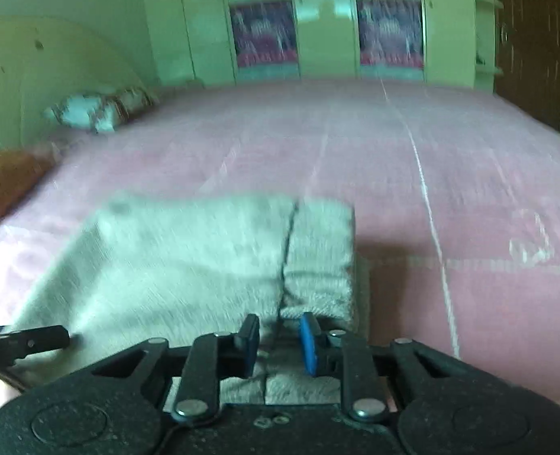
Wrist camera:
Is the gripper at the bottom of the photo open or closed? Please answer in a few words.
The gripper is open.
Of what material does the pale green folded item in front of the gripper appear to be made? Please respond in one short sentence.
It appears to be made of soft, fleecy fabric.
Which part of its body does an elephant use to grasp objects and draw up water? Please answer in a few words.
Its trunk.
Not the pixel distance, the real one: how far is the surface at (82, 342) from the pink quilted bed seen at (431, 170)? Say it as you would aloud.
Four hundred sixty-one millimetres
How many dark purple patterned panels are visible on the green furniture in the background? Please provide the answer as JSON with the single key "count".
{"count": 2}
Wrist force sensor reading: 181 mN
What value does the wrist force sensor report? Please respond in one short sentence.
The wrist force sensor reports 181 mN.
